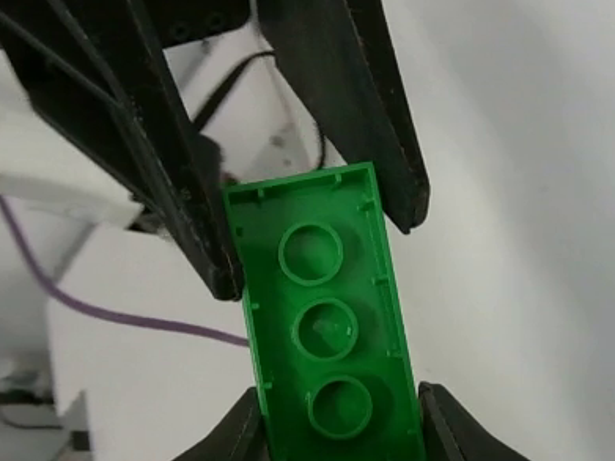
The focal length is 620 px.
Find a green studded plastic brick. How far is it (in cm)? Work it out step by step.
Position in the image: (332, 362)
Endpoints: (252, 344), (399, 317)
Size in the image = sqrt((399 - 252)^2 + (344 - 317)^2) = 149 px
True size: about 3.0 cm
Distance from the camera = focal length * true size / size in the image = 620 * 3.0 / 149 = 12.5 cm
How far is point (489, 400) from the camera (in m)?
0.41
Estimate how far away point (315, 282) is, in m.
0.12
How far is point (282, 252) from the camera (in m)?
0.12
